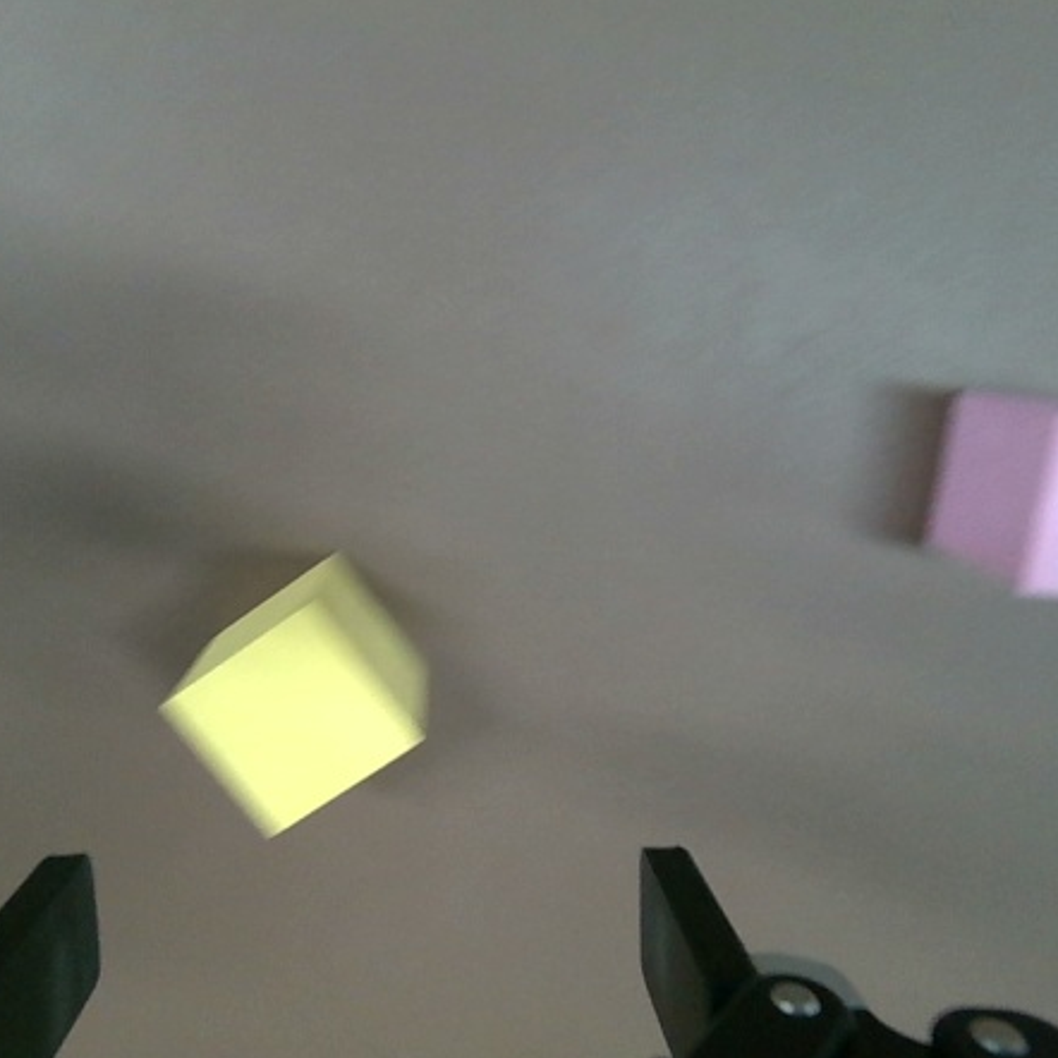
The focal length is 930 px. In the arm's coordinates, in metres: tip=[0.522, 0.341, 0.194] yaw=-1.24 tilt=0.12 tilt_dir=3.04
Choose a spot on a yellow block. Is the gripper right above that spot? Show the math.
Yellow block: at (295, 692)
Spot straight below the gripper: (423, 566)
Offset right in the picture ≈ -0.038 m
Offset up in the picture ≈ -0.022 m
Picture right, in the arm's axes = (cos(yaw), sin(yaw)) = (cos(-1.24), sin(-1.24)) = (0.325, -0.946)
Picture up, in the arm's axes = (-sin(yaw), cos(yaw)) = (0.946, 0.325)
Move = offset right × picture right + offset up × picture up = -0.038 × (0.325, -0.946) + (-0.022) × (0.946, 0.325) = (-0.033, 0.029) m
New position = tip + move = (0.522, 0.341) + (-0.033, 0.029) = (0.489, 0.370) m
Distance to move = √((-0.033)² + 0.029²) = 0.044 m
Lined up (within 0.02 m)? 0.044 ≥ 0.02, so no
